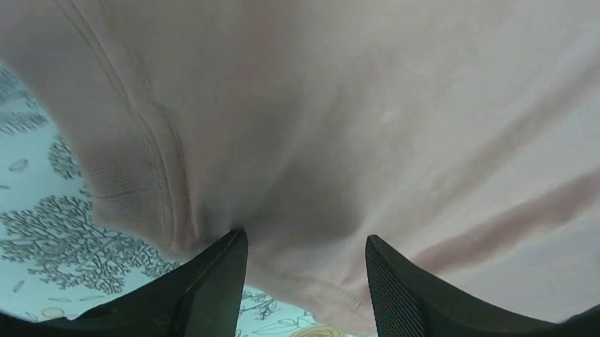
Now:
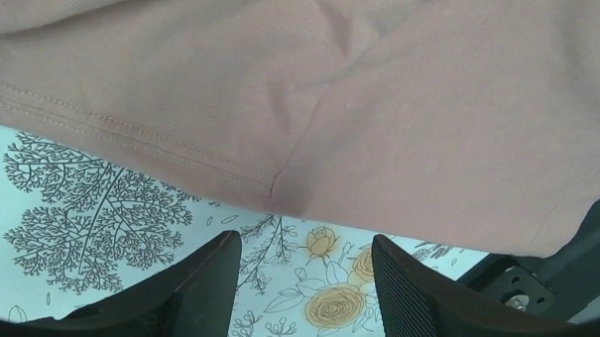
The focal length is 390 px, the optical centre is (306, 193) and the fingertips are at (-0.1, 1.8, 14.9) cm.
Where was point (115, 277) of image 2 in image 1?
[119, 280]
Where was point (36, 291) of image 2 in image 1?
[7, 277]
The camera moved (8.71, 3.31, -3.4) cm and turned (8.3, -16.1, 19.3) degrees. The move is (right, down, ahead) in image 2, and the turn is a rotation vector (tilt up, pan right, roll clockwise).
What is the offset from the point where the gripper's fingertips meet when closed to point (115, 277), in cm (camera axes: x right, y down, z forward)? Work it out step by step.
Same point in image 1: (119, 280)
Lens distortion: small
Without the rotation = (119, 280) rotated by (-8.3, 16.1, -19.3) degrees = (279, 370)
Disparity in x = 279 - 115 = 164 px
Pixels from centre = 279 - 306 = -27 px
Depth = (focal length * move right - pixels from centre * move ahead) / disparity = (390 * 8.71 - (-27) * (-3.4)) / 164 = (3396.9 - 91.8) / 164 = 3305.1 / 164 = 20.2 cm
Right of the camera = (x - centre x) * depth / focal length = (115 - 306) * 20.2 / 390 = -9.9 cm
Down from the camera = (y - centre y) * depth / focal length = (277 - 193) * 20.2 / 390 = 4.4 cm
Offset = (right, down, depth) - fingertips = (-9.9, 4.4, 20.2) - (-0.1, 1.8, 14.9) = (-9.8, 2.6, 5.3) cm
Between the fingers? no
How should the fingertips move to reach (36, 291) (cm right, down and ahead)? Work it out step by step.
Same point in image 1: (7, 277)
Lens distortion: small
Without the rotation = (7, 277) rotated by (-8.3, 16.1, -19.3) degrees = (188, 391)
Disparity in x = 188 - 36 = 152 px
Pixels from centre = 188 - 306 = -118 px
Depth = (focal length * move right - pixels from centre * move ahead) / disparity = (390 * 8.71 - (-118) * (-3.4)) / 152 = (3396.9 - 401.2) / 152 = 2995.7 / 152 = 19.7 cm
Right of the camera ~ -13.9 cm
Down from the camera ~ 5.0 cm
Offset = (right, down, depth) - fingertips = (-13.9, 5.0, 19.7) - (-0.1, 1.8, 14.9) = (-13.8, 3.2, 4.8) cm
Between the fingers? no
